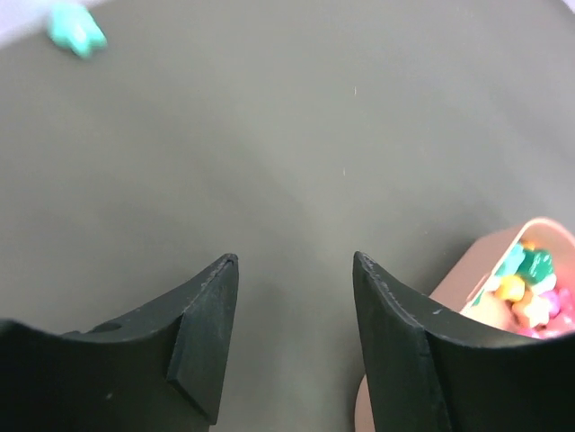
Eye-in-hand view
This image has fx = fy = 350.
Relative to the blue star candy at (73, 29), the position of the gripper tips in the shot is lower.
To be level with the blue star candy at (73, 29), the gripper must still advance 9.3 cm.
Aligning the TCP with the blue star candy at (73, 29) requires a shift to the left.
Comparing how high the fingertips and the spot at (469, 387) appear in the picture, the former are higher.
